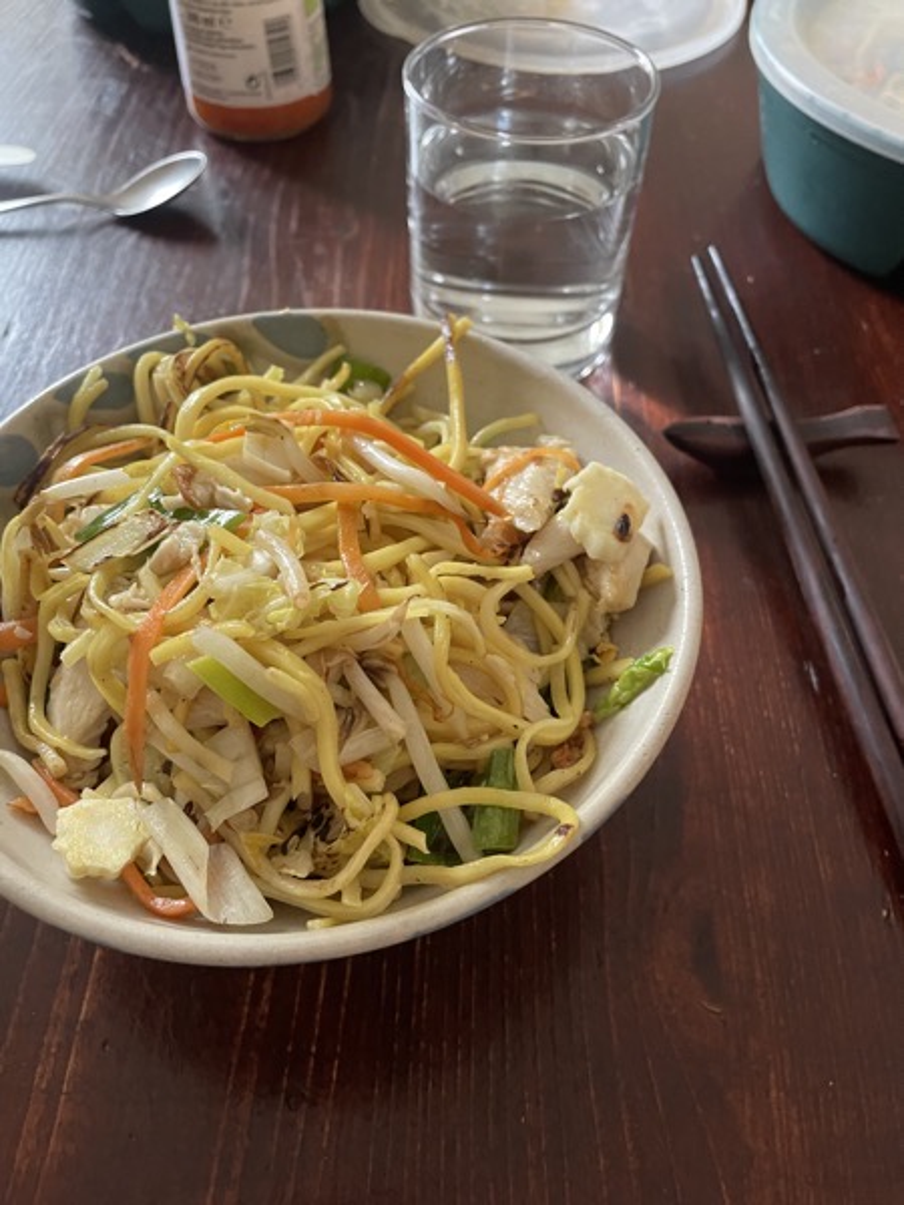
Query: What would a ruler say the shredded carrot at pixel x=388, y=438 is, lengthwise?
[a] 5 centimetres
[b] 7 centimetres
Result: [b]
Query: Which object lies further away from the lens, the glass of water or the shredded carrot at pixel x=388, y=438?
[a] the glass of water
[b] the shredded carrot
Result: [a]
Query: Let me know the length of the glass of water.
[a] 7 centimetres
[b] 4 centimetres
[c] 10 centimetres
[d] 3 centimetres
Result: [c]
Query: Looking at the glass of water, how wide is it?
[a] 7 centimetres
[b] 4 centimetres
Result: [a]
